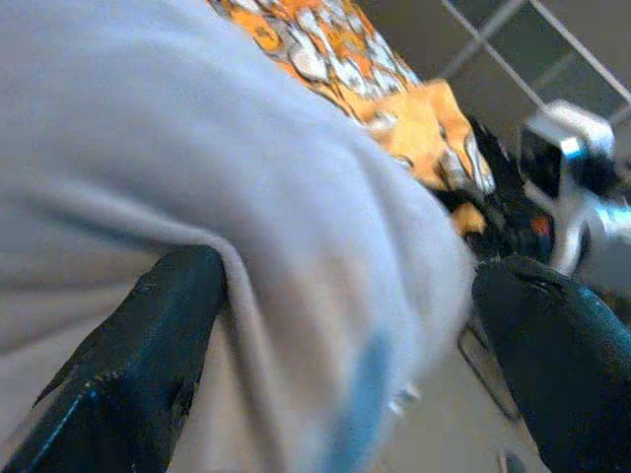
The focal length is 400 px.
the spot at (102, 256) depth: 100 mm
the spot at (48, 209) distance from lens: 95 mm
distance camera to the spot at (219, 270): 94 mm
